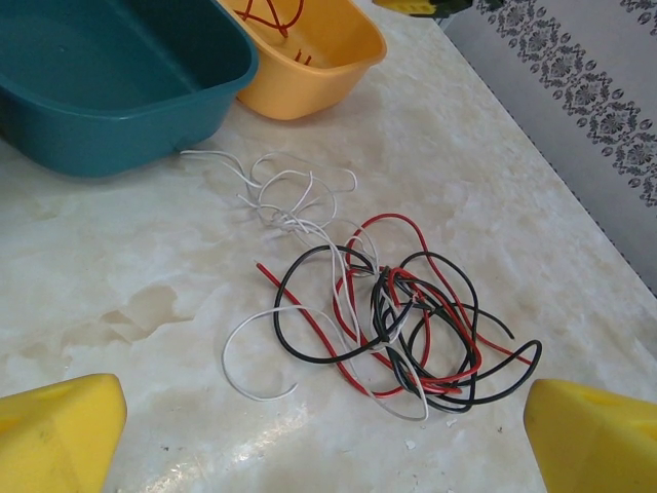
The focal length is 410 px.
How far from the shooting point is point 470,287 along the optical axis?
1.113 ft

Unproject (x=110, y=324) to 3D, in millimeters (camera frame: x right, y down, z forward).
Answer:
(-110, 38, 208)

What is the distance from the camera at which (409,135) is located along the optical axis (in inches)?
17.50

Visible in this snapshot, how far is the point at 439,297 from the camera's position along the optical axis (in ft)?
1.053

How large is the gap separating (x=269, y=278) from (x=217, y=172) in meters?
0.093

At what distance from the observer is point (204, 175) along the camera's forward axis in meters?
0.286

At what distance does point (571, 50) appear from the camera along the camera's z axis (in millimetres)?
613

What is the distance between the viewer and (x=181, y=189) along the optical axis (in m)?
0.271

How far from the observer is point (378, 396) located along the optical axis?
10.10 inches

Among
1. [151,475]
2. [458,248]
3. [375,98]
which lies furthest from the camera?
[375,98]

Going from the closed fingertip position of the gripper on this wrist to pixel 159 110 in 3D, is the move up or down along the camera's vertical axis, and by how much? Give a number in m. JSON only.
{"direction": "up", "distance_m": 0.107}

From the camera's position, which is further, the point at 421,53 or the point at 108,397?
the point at 421,53

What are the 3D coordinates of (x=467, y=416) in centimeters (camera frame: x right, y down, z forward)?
(10.3, 11.7, 28.3)

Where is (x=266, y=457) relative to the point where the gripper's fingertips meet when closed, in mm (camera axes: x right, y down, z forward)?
(-30, 74, 116)

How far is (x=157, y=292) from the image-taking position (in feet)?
0.747

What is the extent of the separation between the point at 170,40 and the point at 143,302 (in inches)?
8.56

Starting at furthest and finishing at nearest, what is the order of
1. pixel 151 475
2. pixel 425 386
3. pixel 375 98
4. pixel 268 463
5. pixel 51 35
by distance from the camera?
pixel 375 98 > pixel 51 35 > pixel 425 386 > pixel 268 463 > pixel 151 475

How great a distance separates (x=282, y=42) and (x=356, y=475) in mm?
394

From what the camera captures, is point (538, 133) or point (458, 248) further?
point (538, 133)

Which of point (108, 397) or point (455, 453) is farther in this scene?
point (455, 453)

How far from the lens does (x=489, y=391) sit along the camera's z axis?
0.304 m

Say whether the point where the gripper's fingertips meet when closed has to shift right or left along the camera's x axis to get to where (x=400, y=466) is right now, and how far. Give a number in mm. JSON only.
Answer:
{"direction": "right", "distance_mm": 47}

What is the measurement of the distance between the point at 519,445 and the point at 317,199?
23.7 cm

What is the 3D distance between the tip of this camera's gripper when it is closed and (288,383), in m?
0.150

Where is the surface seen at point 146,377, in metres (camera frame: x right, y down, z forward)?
(-0.089, 0.064, 0.203)

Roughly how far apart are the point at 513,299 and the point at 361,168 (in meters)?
0.188

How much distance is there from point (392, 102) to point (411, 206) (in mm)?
157
